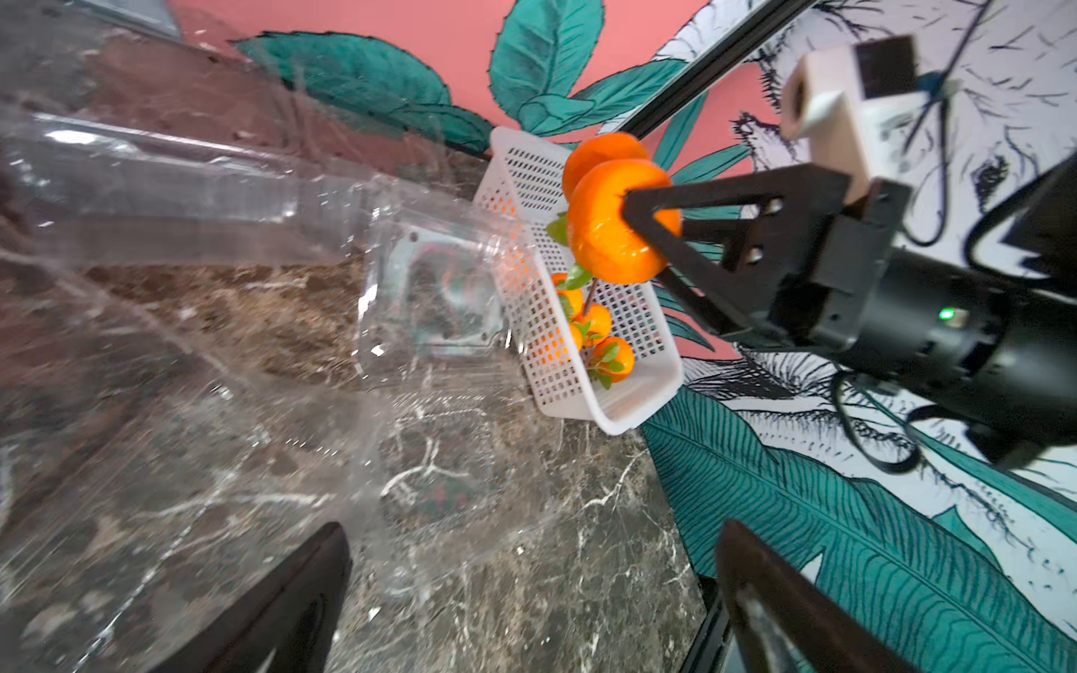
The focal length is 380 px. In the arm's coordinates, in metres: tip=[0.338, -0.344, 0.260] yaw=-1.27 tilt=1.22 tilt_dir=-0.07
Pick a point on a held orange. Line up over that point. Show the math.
Held orange: pixel (606, 232)
Where the gripper would land: (263, 576)
Offset right in the picture ≈ 0.043 m
Offset up in the picture ≈ 0.129 m
Picture right, in the arm's axes = (cos(yaw), sin(yaw)) = (cos(-1.27), sin(-1.27)) = (0.296, -0.955)
Picture up, in the arm's axes = (-sin(yaw), cos(yaw)) = (0.955, 0.296)
Move = offset right · picture right + offset up · picture up = 0.043 · (0.296, -0.955) + 0.129 · (0.955, 0.296) = (0.136, -0.003) m
Target = tip + move = (0.338, -0.344) + (0.136, -0.003) = (0.474, -0.347) m
Distance to move = √(0.136² + (-0.003)²) = 0.136 m
Already lined up (within 0.02 m)? 0.136 ≥ 0.02, so no
